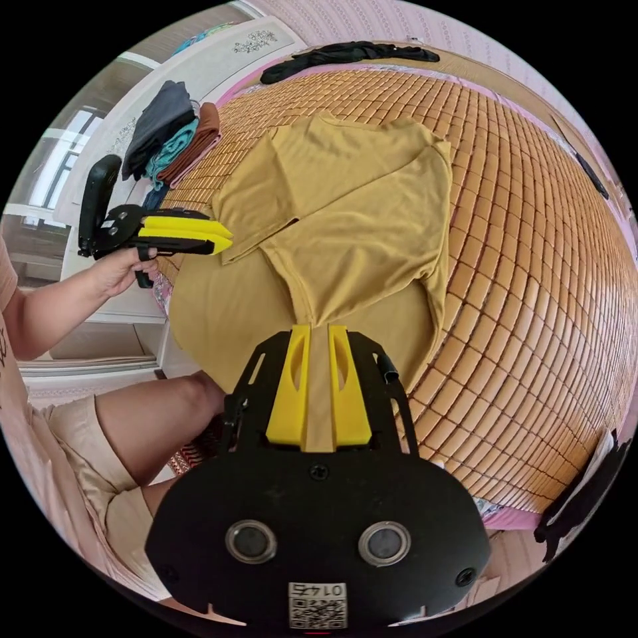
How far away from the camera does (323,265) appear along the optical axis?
22.3 centimetres

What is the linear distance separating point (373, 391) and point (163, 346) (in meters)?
1.877

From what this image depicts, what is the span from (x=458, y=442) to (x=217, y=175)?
685 mm

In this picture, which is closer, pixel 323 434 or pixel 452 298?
pixel 452 298

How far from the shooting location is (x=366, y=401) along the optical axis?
0.231ft

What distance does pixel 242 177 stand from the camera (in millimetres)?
288

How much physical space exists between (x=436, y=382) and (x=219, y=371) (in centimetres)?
31.8

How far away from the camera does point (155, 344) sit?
1.350 metres

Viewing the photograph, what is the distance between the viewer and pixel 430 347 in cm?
18.0

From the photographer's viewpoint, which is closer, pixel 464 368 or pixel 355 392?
pixel 355 392

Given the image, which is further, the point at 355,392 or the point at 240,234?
the point at 240,234

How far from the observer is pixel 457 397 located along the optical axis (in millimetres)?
167

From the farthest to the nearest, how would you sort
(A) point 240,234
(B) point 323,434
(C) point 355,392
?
1. (A) point 240,234
2. (B) point 323,434
3. (C) point 355,392

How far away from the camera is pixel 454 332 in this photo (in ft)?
0.568

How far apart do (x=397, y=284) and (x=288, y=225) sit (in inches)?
6.78

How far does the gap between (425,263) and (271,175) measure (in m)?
0.298

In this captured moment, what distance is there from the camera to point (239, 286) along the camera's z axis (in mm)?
267

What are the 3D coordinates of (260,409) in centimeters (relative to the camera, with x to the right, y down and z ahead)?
(-2.4, 3.3, 6.7)

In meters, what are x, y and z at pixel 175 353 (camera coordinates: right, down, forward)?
(-1.175, 0.216, 1.241)

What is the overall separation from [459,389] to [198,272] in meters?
0.447

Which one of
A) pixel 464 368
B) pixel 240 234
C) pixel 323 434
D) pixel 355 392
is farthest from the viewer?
pixel 240 234

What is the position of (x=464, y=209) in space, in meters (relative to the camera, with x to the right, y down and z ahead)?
(0.187, -0.151, 0.168)

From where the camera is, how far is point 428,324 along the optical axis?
18.3 centimetres
